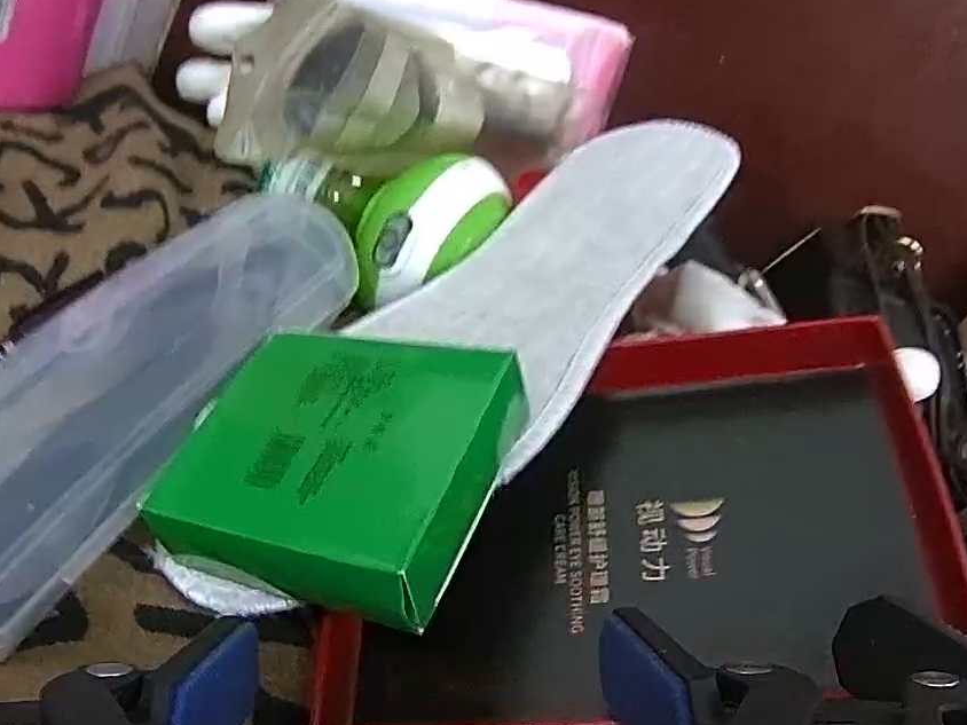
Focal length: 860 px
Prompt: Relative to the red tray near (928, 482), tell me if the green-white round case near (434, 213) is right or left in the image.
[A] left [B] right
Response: A

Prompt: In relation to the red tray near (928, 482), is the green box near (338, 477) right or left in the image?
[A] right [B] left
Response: B

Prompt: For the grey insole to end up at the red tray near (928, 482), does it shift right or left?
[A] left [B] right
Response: B

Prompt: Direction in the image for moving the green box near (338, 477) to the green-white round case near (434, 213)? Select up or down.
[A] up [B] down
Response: A

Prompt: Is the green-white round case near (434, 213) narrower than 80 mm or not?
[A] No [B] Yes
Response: B

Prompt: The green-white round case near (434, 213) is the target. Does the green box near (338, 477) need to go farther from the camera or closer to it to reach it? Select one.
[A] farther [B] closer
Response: A

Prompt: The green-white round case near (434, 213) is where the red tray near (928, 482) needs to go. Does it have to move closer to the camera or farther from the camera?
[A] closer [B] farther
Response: B

